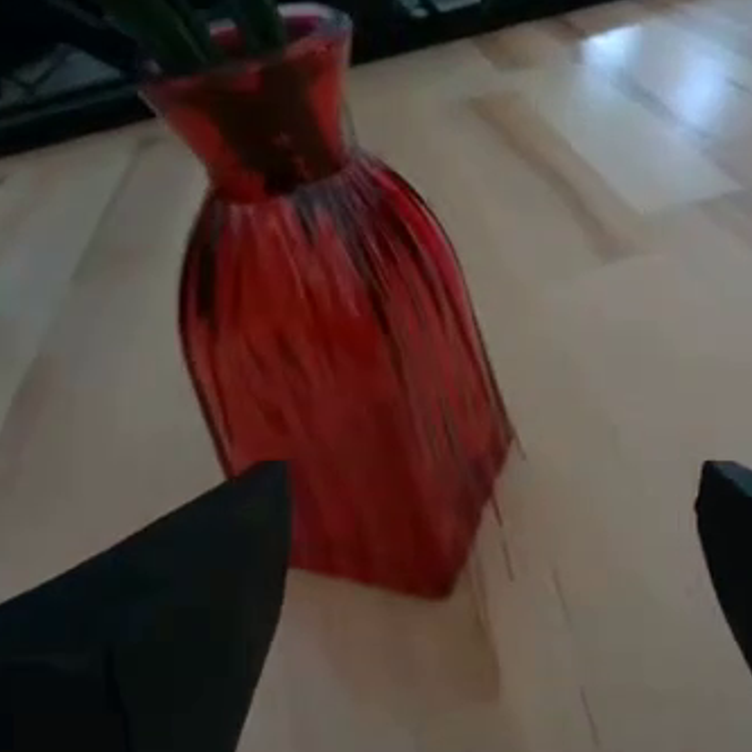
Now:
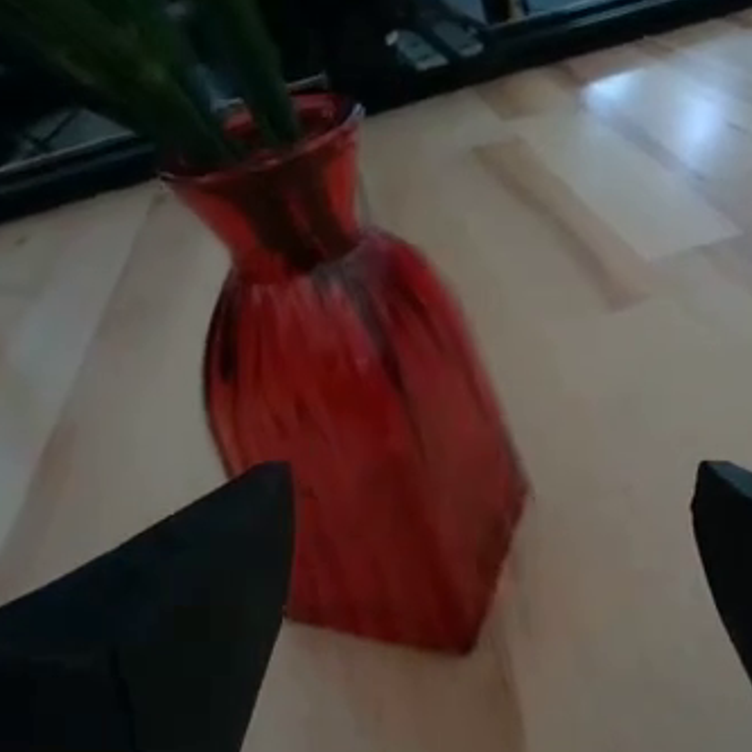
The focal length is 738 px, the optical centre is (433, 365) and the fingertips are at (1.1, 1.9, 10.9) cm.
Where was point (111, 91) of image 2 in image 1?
out of view
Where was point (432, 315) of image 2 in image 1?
[420, 247]
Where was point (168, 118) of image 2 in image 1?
[144, 20]
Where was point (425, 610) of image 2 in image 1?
[403, 555]
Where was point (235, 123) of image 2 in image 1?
[218, 32]
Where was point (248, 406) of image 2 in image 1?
[226, 339]
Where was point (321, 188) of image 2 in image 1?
[306, 102]
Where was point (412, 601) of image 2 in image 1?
[390, 545]
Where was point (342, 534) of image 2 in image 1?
[320, 477]
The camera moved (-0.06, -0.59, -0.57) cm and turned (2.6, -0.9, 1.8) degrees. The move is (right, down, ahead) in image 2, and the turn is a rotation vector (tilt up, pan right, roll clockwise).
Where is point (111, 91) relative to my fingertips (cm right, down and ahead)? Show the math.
In image 1: out of view, so can't triangulate
Estimated depth ≈ 10.9 cm
Right of the camera = (x - centre x) × depth / focal length = (111 - 433) × 10.9 / 738 = -4.8 cm
Down from the camera = (y - centre y) × depth / focal length = (91 - 365) × 10.9 / 738 = -4.0 cm
From the fingertips = (right, down, depth) - fingertips = (-4.8, -4.0, 10.9) - (1.1, 1.9, 10.9) = (-5.9, -5.9, 0.0) cm
Would the fingertips close on that exact spot? no
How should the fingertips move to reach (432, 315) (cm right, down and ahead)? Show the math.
In image 1: (420, 247)
Lens distortion: small
With the camera's turn undone = (420, 247) rotated by (-2.6, 0.9, -1.8) degrees = (428, 281)
Shift in y = 281 - 315 = -34 px
Pixels from centre = 281 - 365 = -84 px
Depth = (focal length × move down - pixels from centre × move ahead) / shift = (738 × (-0.59) - (-84) × (-0.57)) / (-34) = (-435.42 - 47.88) / (-34) = -483.3 / (-34) = 14.2 cm
Right of the camera = (x - centre x) × depth / focal length = (432 - 433) × 14.2 / 738 = 0.0 cm
Down from the camera = (y - centre y) × depth / focal length = (315 - 365) × 14.2 / 738 = -1.0 cm
From the fingertips = (right, down, depth) - fingertips = (0.0, -1.0, 14.2) - (1.1, 1.9, 10.9) = (-1.1, -2.9, 3.3) cm
Would the fingertips close on that exact spot? no
